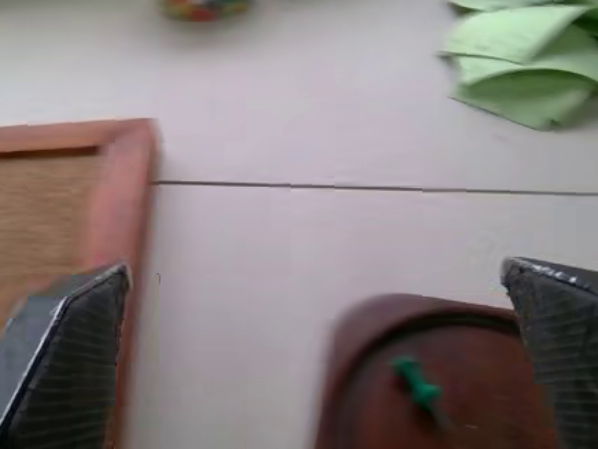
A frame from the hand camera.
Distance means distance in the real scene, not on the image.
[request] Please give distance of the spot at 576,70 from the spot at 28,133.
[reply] 9.5 inches
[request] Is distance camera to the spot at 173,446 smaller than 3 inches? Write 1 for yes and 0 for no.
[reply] 0
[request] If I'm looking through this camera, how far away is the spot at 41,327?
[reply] 2.6 inches
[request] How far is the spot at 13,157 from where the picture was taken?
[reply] 8.1 inches
